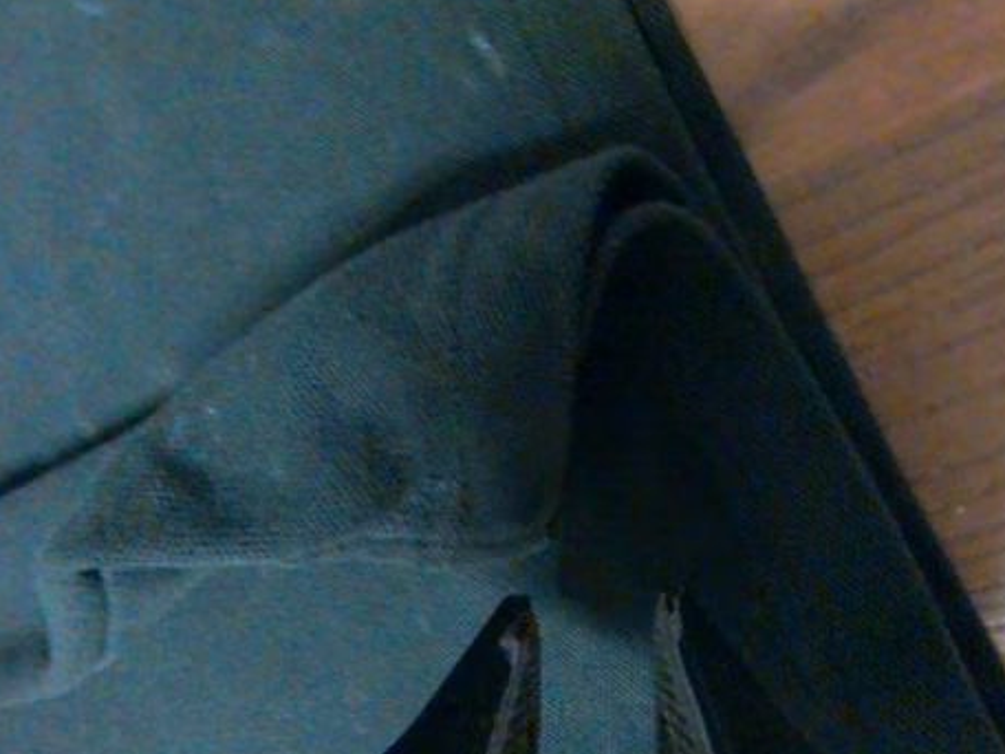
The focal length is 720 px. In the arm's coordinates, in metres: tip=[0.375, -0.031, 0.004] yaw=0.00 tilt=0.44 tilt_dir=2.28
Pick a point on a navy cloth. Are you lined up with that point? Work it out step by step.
Navy cloth: at (369, 360)
Going straight down, the gripper lands at: (617, 608)
Gap right in the picture ~ -0.030 m
Gap up in the picture ~ 0.037 m
Picture right, in the arm's axes = (cos(yaw), sin(yaw)) = (cos(0.00), sin(0.00)) = (1.000, 0.000)
Picture up, in the arm's axes = (-sin(yaw), cos(yaw)) = (0.000, 1.000)
Move = gap right * picture right + gap up * picture up = -0.030 * (1.000, 0.000) + 0.037 * (0.000, 1.000) = (-0.030, 0.037) m
Goal = tip + move = (0.375, -0.031) + (-0.030, 0.037) = (0.345, 0.006) m
Distance to move = sqrt((-0.030)**2 + 0.037**2) = 0.048 m
Lined up (within 0.02 m)? 0.048 >= 0.02, so no
